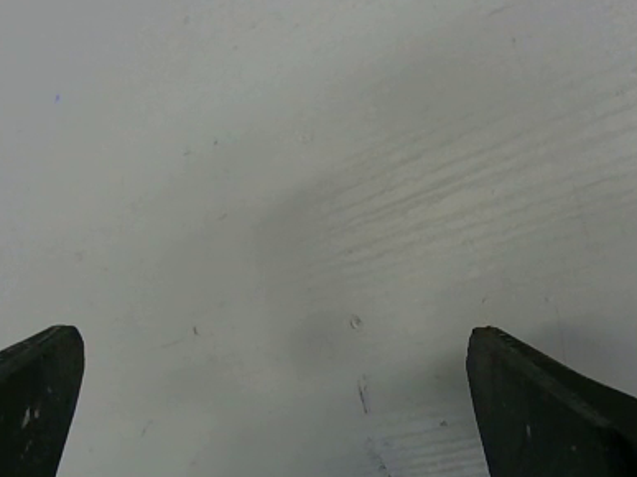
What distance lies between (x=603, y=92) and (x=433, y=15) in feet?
0.173

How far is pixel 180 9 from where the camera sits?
23.0 centimetres

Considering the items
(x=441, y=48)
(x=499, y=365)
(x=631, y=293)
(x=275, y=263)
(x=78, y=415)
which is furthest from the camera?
(x=78, y=415)

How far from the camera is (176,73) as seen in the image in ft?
0.754

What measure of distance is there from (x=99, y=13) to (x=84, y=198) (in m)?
0.070

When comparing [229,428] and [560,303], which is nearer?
[560,303]

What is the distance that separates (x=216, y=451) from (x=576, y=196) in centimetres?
14.3

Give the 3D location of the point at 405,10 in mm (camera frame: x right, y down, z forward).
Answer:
(26, -67, 195)

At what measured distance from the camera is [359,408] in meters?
0.198

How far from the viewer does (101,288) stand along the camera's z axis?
0.800 ft

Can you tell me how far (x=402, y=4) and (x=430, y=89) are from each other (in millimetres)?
28

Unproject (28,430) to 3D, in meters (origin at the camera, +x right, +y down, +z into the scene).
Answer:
(-0.055, 0.036, 0.118)

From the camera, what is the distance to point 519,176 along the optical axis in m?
0.180

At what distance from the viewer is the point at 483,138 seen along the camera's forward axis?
184 mm

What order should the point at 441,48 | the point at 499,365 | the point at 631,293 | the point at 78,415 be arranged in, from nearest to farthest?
the point at 499,365 → the point at 631,293 → the point at 441,48 → the point at 78,415

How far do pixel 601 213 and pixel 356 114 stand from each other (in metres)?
0.076

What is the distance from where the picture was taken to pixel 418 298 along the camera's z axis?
0.627 feet

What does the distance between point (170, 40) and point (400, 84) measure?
8.9 centimetres

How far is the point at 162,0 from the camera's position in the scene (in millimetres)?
233

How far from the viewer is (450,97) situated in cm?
18.9

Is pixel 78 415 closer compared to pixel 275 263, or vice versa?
pixel 275 263

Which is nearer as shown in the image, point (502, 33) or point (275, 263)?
point (502, 33)

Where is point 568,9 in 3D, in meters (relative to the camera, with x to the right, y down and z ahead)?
(0.067, -0.061, 0.176)
